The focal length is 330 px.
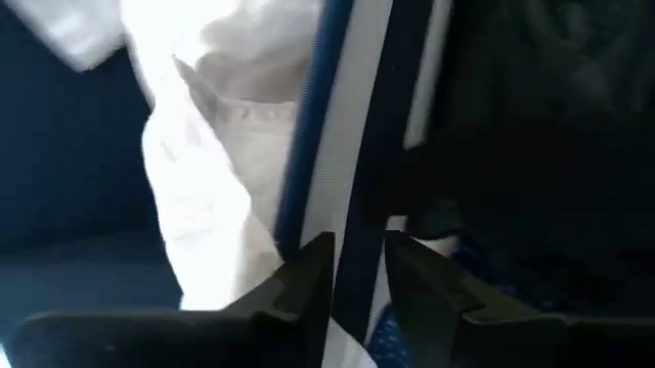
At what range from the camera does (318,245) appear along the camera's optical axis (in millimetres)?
90

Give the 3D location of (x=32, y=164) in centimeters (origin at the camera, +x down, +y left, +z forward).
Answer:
(-1.4, 18.3, 20.2)

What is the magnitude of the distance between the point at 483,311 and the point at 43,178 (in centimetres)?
25.8

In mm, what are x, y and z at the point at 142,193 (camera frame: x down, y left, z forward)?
(6, 148, 261)

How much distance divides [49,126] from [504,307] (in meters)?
0.260

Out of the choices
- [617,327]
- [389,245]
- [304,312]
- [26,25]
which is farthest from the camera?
[26,25]

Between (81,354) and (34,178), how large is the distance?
0.757 ft

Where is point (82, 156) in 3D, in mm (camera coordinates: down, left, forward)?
(-20, 168, 223)

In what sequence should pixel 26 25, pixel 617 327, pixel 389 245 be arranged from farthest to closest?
pixel 26 25
pixel 389 245
pixel 617 327

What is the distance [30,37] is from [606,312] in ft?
1.228

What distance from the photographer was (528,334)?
0.042m

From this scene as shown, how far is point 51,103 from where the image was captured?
205 mm

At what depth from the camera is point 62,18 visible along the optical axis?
0.651 feet

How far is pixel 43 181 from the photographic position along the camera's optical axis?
0.208m

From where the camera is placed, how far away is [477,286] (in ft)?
0.217

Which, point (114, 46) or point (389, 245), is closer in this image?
point (389, 245)

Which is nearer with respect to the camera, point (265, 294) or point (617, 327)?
point (617, 327)

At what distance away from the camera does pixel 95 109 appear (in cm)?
22.5

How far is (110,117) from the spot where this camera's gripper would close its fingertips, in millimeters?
218

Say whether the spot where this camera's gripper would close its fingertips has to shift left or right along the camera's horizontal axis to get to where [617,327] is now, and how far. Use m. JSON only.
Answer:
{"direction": "right", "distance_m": 0.019}

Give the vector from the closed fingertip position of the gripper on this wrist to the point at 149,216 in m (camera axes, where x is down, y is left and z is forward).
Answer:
(0.005, 0.156, 0.158)

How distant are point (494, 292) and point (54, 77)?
0.859 feet

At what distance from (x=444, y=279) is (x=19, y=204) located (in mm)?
250

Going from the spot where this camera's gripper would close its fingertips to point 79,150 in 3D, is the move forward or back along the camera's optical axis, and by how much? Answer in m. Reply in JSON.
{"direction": "forward", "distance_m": 0.112}

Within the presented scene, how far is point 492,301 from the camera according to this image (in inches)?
2.38

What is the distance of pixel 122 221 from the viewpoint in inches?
9.89

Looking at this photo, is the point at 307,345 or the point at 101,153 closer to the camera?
the point at 307,345
